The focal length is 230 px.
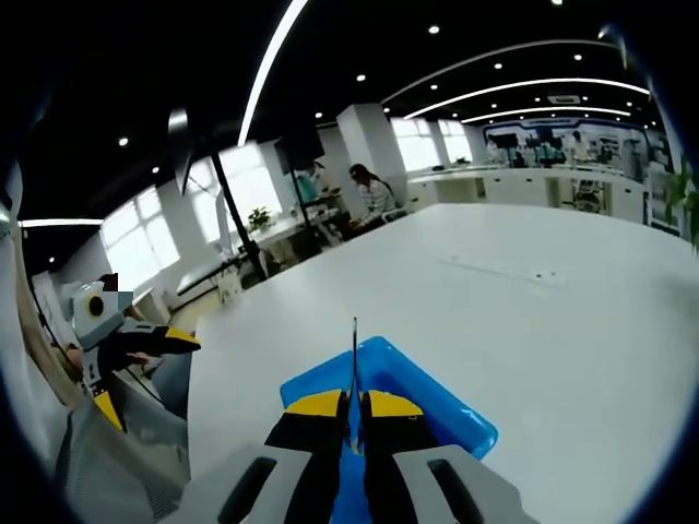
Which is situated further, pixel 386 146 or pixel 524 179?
pixel 386 146

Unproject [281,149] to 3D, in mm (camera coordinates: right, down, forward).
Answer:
(-611, -1108, 1676)

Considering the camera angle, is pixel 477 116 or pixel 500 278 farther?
pixel 477 116

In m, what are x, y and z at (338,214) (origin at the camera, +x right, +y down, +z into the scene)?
(-0.156, -0.675, 2.358)

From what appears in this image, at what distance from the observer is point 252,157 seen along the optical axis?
3.712 meters

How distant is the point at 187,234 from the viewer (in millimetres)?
3347

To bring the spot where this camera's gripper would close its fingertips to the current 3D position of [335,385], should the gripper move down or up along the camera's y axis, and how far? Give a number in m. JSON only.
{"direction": "down", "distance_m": 0.055}

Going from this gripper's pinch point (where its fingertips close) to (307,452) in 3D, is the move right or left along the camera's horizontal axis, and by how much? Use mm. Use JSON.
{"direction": "left", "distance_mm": 17}

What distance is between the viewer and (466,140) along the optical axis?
217.81 inches

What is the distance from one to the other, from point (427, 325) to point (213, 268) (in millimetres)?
722

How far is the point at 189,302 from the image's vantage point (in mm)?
3556

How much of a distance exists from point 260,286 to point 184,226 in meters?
3.904

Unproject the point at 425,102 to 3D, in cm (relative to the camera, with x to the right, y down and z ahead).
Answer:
(162.6, -395.9, 384.7)

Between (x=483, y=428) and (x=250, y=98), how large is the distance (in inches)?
126.69

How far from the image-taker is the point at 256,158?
3752mm

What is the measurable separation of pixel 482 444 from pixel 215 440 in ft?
0.968

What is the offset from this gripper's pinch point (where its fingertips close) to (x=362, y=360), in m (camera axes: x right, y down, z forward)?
(0.006, 0.028, 0.114)

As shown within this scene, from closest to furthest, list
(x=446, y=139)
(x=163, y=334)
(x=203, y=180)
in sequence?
(x=163, y=334) → (x=203, y=180) → (x=446, y=139)

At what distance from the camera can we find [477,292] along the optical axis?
341 millimetres

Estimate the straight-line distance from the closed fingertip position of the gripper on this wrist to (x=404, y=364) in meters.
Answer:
0.087

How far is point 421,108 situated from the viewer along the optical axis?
4.176 meters

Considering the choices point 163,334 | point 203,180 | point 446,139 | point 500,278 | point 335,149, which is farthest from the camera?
point 446,139

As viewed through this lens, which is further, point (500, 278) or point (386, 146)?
point (386, 146)

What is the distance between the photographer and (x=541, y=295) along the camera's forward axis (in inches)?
10.64

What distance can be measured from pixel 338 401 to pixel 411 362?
12.3 cm

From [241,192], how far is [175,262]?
1823 mm

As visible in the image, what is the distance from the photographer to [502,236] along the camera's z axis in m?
0.505
